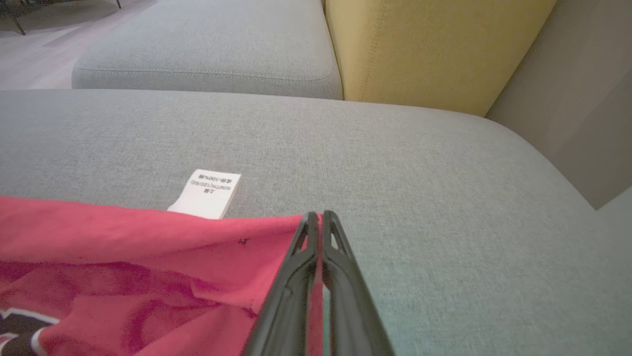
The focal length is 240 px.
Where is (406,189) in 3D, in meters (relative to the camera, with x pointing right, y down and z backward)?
(0.092, 0.012, -0.248)

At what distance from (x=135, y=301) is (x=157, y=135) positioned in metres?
0.187

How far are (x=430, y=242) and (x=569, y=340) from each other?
0.367 ft

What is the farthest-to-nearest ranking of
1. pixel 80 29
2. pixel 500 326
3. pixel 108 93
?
pixel 80 29 > pixel 108 93 > pixel 500 326

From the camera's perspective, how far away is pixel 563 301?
0.599ft

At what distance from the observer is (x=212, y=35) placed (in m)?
0.545

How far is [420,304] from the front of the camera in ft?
0.555

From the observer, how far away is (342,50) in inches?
21.23

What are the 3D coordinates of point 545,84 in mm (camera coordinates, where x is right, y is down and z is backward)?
(377, -152, -388)

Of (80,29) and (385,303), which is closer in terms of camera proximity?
(385,303)

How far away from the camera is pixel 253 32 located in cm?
59.3

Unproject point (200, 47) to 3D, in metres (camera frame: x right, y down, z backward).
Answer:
(-0.242, -0.272, -0.507)

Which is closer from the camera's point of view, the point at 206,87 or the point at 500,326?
the point at 500,326

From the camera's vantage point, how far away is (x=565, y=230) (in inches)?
9.37

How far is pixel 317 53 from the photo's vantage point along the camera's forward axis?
60.0cm

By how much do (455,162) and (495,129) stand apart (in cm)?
18.6

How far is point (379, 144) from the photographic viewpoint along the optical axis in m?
0.301

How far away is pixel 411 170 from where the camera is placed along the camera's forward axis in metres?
0.272

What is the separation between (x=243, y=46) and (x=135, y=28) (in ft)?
0.926

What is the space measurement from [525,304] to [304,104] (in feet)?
1.052

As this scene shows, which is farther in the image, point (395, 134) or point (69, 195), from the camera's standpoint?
point (395, 134)

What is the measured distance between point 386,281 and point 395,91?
0.402m

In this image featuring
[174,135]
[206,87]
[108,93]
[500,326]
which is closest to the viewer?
[500,326]
